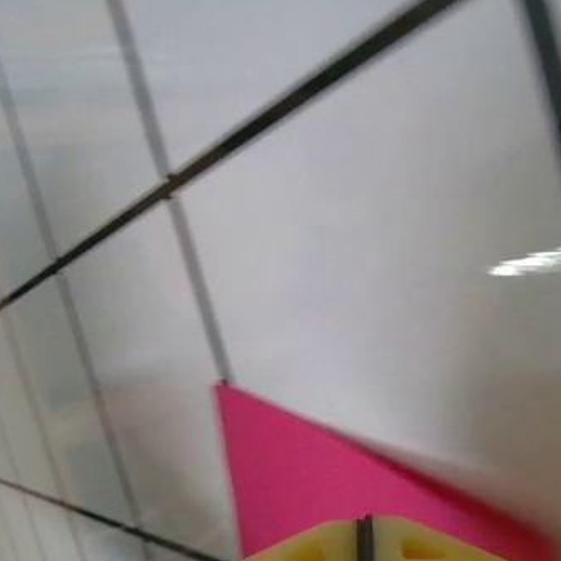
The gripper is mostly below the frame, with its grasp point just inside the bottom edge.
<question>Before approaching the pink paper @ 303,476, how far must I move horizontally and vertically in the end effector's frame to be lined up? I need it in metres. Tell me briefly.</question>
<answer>Move 0.013 m left and 0.021 m down.</answer>
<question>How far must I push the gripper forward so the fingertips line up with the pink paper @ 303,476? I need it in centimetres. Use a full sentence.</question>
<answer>Moving straight along its axis, the tool tip reaches the level of the pink paper @ 303,476 after 4.2 cm.</answer>
